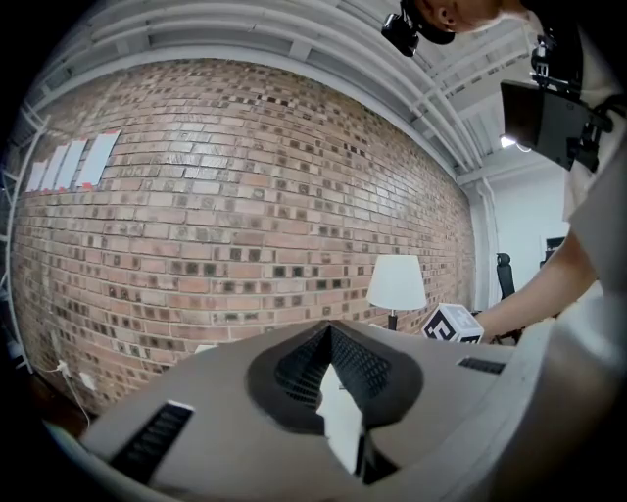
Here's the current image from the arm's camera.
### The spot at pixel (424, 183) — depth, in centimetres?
114.3 cm

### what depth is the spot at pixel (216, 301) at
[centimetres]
44.8 cm

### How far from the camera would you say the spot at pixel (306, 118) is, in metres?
0.656 m

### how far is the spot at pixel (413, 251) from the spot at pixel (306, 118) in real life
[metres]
1.097 m

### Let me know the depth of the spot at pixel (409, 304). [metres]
0.404 m

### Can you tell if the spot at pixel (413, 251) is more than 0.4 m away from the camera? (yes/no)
yes

